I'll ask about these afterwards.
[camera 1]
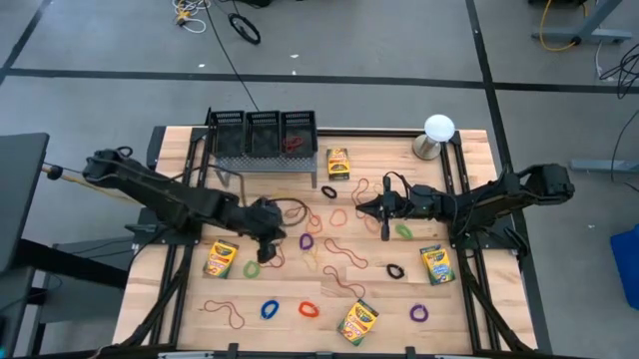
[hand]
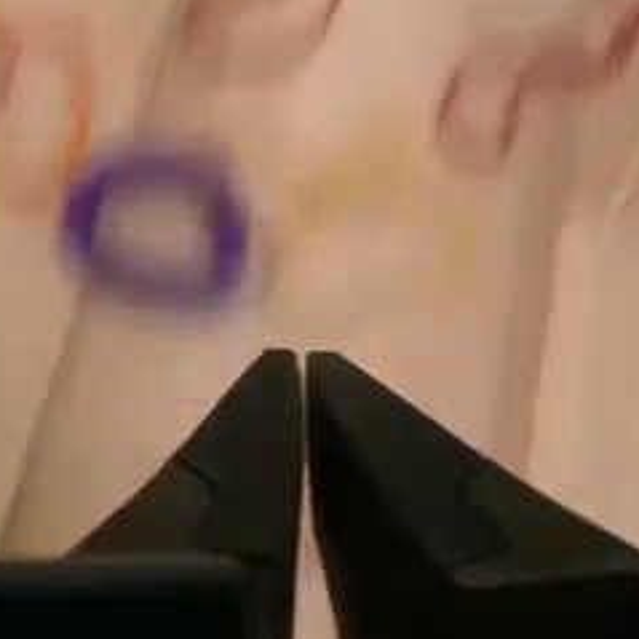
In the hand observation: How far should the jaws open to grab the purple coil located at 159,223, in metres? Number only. 0.053
